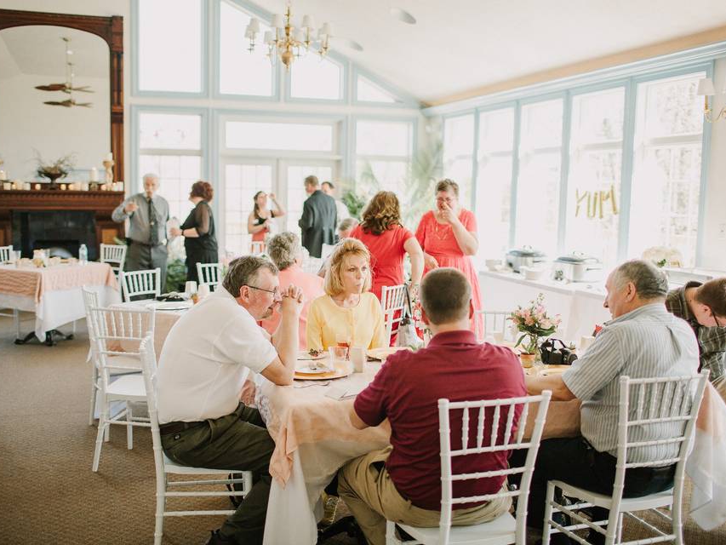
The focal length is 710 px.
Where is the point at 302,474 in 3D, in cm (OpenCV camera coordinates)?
(-21, 72, 253)

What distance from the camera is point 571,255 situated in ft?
21.5

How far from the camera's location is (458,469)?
2.23 meters

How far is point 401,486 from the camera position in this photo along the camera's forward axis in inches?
90.5

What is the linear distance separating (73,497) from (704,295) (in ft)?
10.2

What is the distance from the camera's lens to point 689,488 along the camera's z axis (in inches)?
148

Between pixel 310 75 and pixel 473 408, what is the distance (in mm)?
8318

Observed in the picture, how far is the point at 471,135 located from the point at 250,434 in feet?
23.6

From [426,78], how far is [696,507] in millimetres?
7228

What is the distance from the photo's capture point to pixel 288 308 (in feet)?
9.53

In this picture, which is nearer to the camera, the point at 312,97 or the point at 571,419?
the point at 571,419

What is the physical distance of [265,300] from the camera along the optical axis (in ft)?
9.24

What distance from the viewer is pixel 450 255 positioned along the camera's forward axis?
5.20 metres

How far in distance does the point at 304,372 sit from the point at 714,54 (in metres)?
4.36

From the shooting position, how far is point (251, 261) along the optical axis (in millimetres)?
2799

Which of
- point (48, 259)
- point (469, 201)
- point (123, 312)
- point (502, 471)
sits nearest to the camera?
point (502, 471)

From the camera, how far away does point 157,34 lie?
30.8 ft

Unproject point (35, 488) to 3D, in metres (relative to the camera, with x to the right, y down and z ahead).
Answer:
(-1.67, 1.10, 3.62)

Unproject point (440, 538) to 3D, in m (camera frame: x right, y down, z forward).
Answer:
(0.24, 0.82, 2.22)

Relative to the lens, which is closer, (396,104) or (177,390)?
(177,390)

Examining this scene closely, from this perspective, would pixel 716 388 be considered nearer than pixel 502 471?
No

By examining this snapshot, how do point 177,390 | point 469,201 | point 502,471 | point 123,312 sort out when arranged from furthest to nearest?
point 469,201, point 123,312, point 177,390, point 502,471

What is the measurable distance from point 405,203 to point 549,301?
11.6ft
